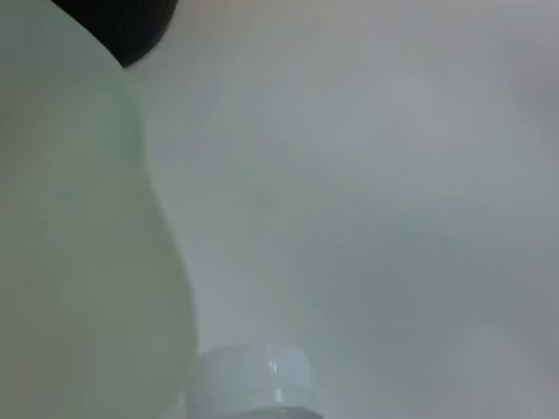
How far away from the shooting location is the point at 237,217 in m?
0.29

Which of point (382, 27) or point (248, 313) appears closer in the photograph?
point (248, 313)

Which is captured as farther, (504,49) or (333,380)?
(504,49)

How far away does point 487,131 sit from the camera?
0.34 meters

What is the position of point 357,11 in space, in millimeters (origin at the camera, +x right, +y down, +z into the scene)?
(28, -71, 350)

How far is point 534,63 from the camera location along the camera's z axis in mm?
365

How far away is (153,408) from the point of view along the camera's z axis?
0.678 feet

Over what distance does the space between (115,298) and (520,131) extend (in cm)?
18.2

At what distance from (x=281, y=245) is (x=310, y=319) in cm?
2.5

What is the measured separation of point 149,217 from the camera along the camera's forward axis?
8.66 inches

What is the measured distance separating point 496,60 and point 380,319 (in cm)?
12.0

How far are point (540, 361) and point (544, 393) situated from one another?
10mm

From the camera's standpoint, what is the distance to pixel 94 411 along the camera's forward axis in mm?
212

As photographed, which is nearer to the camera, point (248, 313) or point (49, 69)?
point (49, 69)

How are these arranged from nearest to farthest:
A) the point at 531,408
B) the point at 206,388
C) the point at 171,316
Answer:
the point at 171,316 < the point at 206,388 < the point at 531,408

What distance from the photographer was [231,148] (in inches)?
12.02

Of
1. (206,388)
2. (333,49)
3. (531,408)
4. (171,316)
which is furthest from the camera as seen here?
(333,49)

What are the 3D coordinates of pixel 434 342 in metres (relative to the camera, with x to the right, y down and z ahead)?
(0.047, 0.041, 0.296)

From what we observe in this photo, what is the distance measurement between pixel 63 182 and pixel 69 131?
14 mm

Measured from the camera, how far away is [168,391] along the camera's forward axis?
20.7 cm

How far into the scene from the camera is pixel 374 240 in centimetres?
30.6

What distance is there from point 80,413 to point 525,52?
229 millimetres

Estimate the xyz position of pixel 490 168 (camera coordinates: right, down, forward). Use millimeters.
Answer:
(71, -14, 335)
